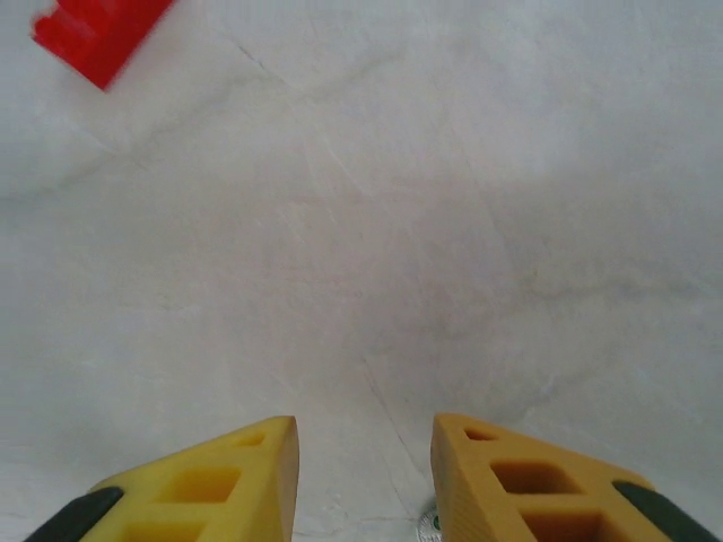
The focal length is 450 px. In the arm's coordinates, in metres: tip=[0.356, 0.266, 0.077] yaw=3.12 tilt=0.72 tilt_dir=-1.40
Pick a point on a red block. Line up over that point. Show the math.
Red block: at (99, 37)
Going straight down, the gripper lands at: (393, 417)
Error right in the picture: about -0.120 m
Error up in the picture: about 0.157 m
Picture right, in the arm's axes = (cos(yaw), sin(yaw)) = (cos(3.12), sin(3.12)) = (-1.000, 0.022)
Picture up, in the arm's axes = (-sin(yaw), cos(yaw)) = (-0.022, -1.000)
Move = error right * picture right + error up * picture up = -0.120 * (-1.000, 0.022) + 0.157 * (-0.022, -1.000) = (0.117, -0.160) m
New position = tip + move = (0.356, 0.266) + (0.117, -0.160) = (0.473, 0.106) m
Distance to move = sqrt(0.117^2 + (-0.160)^2) = 0.198 m
Lined up before the move (within 0.02 m)? 0.198 >= 0.02, so no
